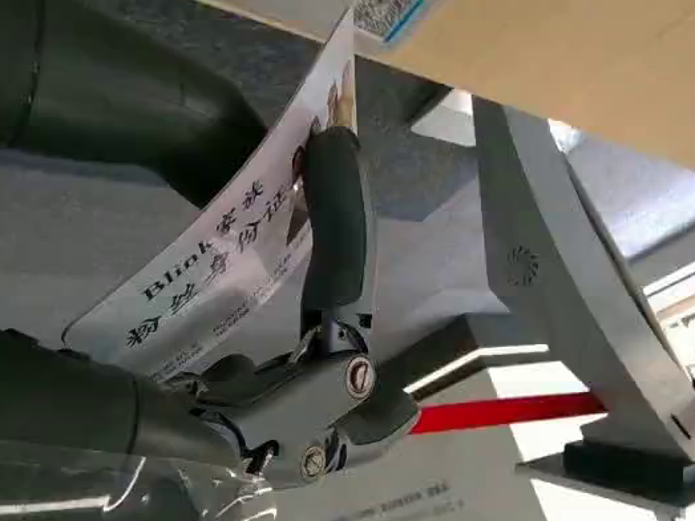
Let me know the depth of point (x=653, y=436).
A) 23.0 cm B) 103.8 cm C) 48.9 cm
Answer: B) 103.8 cm
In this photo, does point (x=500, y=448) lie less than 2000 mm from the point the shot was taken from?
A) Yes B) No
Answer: B) No
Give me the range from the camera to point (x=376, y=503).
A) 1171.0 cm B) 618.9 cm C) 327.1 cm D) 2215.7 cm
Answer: C) 327.1 cm
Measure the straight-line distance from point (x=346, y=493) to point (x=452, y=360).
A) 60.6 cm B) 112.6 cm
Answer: B) 112.6 cm
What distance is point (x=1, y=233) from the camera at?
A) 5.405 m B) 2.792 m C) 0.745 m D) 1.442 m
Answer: D) 1.442 m
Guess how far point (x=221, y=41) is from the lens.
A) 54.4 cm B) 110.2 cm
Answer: B) 110.2 cm
